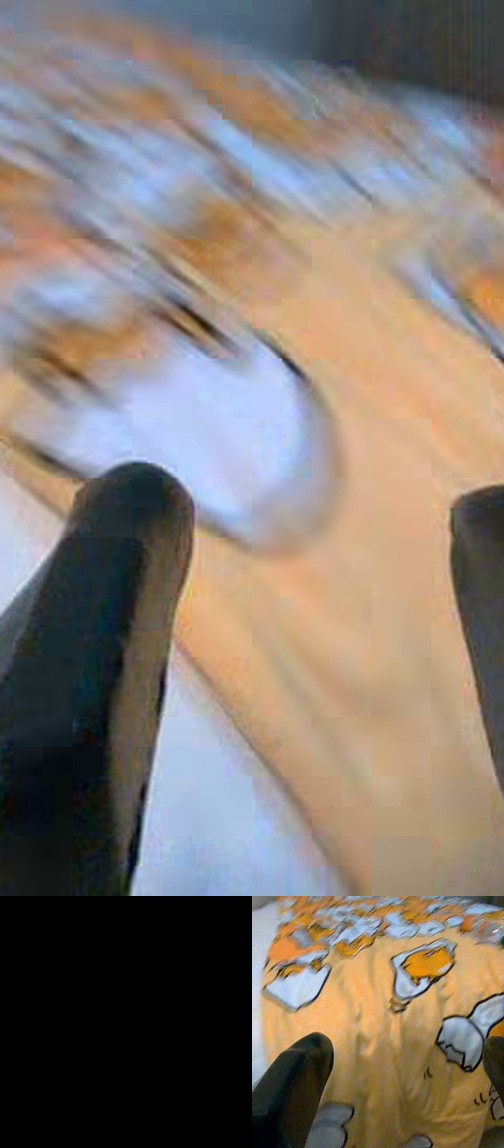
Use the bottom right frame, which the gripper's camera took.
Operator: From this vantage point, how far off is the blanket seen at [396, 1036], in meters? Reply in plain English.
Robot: The depth of the blanket seen at [396, 1036] is 0.388 m.
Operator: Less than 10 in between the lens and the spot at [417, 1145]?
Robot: no
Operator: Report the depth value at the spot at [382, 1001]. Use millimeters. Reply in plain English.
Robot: The spot at [382, 1001] sits 413 mm from the camera.
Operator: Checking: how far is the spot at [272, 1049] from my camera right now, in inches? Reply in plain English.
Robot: Measured from the camera, the spot at [272, 1049] is 14.6 in away.
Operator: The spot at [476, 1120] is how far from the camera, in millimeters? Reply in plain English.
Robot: The range from the camera to the spot at [476, 1120] is 456 mm.
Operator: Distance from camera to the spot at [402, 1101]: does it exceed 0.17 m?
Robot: yes
